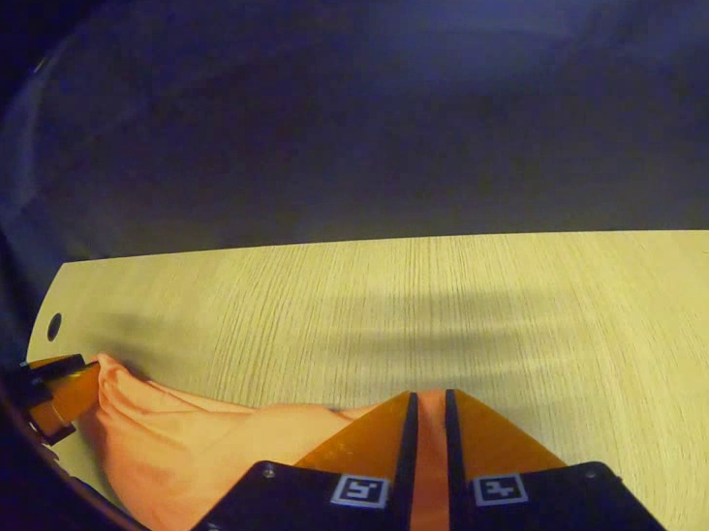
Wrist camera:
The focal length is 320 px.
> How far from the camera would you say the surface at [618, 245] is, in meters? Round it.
0.22 meters
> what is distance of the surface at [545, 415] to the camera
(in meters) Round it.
0.14 meters
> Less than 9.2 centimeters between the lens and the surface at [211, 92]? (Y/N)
N
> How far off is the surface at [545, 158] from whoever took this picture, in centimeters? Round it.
19 centimeters
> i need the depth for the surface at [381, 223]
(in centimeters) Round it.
28 centimeters
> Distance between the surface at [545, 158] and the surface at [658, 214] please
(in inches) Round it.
6 inches
